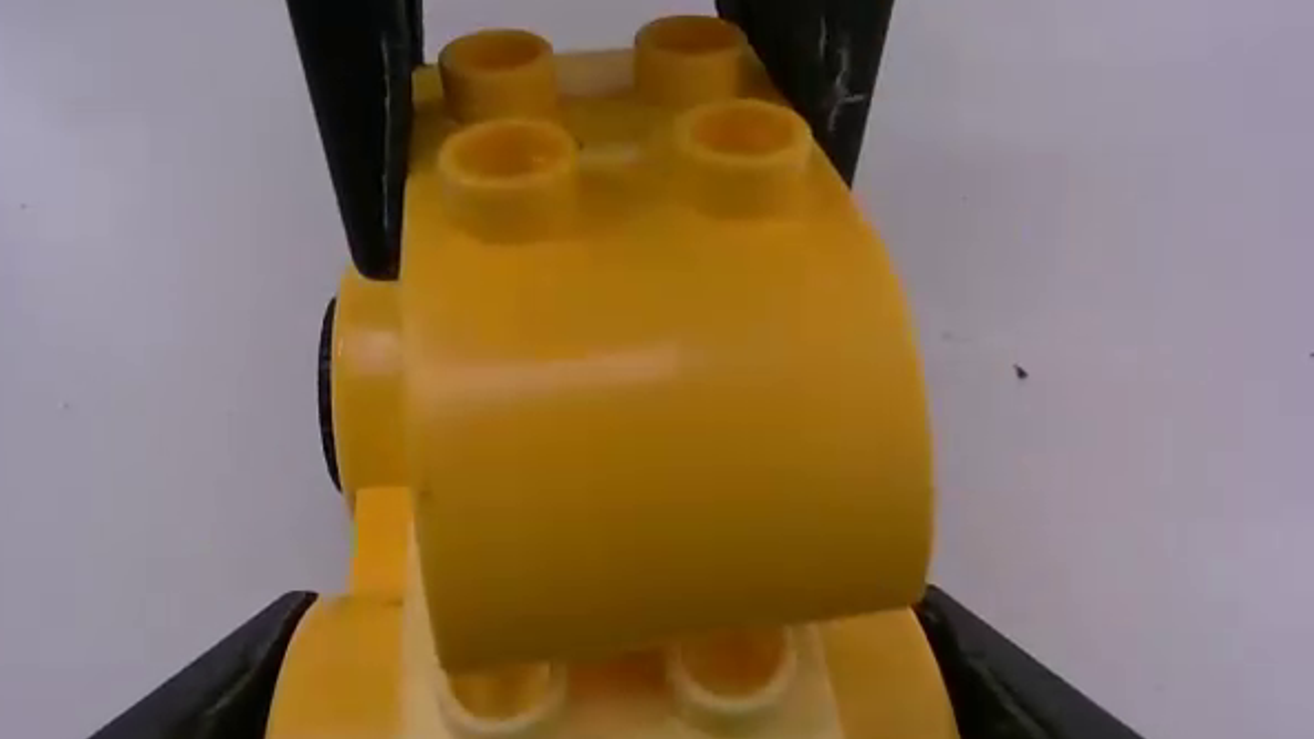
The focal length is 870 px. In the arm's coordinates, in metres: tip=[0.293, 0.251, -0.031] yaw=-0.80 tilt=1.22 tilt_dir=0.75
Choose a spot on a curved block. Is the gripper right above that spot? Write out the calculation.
Curved block: at (662, 421)
Where the gripper would land: (615, 638)
Error right in the image ≈ 0.002 m
Error up in the image ≈ -0.008 m, after correcting for the viewing angle (in raw pixels, the point is above the landing spot)
Image right, in the arm's axes = (cos(yaw), sin(yaw)) = (cos(-0.80), sin(-0.80)) = (0.697, -0.717)
Image up, in the arm's axes = (-sin(yaw), cos(yaw)) = (0.717, 0.697)
Move = error right · image right + error up · image up = 0.002 · (0.697, -0.717) + (-0.008) · (0.717, 0.697) = (-0.004, -0.007) m
New position = tip + move = (0.293, 0.251) + (-0.004, -0.007) = (0.289, 0.244) m
Distance to move = √((-0.004)² + (-0.007)²) = 0.008 m
Lined up (within 0.02 m)? 0.008 < 0.02, so yes
